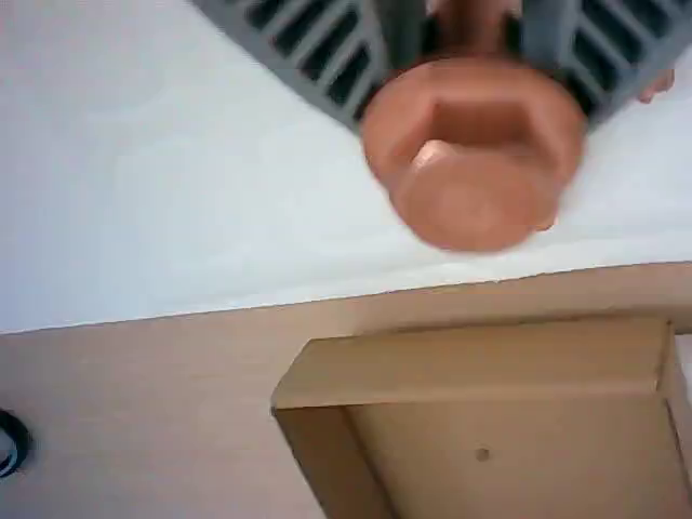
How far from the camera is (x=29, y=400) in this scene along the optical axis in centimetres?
24.7

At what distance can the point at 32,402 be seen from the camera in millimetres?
247

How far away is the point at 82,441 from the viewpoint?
250mm
